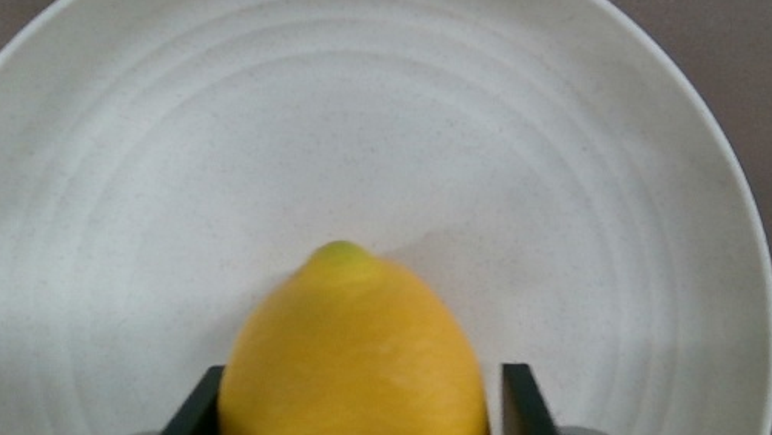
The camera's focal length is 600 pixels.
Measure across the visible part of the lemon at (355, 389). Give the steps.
True size ≈ 5.8 cm
Edge pixels: (219, 389), (483, 389)
Size in the image = 483 - 219 = 264 px
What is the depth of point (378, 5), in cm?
15.3
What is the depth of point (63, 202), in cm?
15.8
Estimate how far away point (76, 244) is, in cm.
16.1
